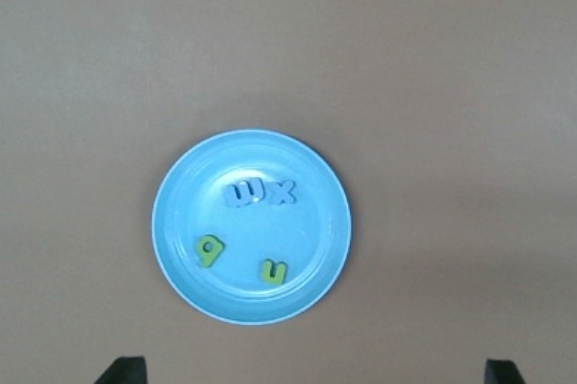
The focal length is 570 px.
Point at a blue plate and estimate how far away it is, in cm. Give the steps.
Position in the image: (250, 207)
Edge pixels: (152, 227), (350, 227)
Apparent span = 350 − 152 = 198 px
Actual span ≈ 19.9 cm
Distance from the camera = focal length × actual span ÷ apparent span = 570 × 19.9 ÷ 198 = 57.3 cm
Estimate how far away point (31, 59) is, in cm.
57.2
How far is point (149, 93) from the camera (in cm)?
58.2
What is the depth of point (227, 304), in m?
0.590
